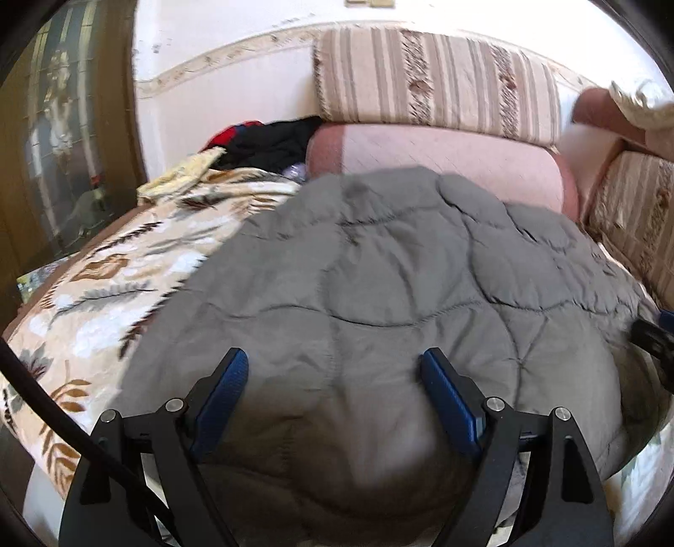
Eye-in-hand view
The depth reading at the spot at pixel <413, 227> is 0.176m.
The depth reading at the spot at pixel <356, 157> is 0.585m.
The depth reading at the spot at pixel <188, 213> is 0.549m.
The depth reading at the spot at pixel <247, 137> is 0.725m.
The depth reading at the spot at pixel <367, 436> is 0.091m.
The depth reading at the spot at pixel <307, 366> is 0.119m.
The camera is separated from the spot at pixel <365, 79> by 0.517m.
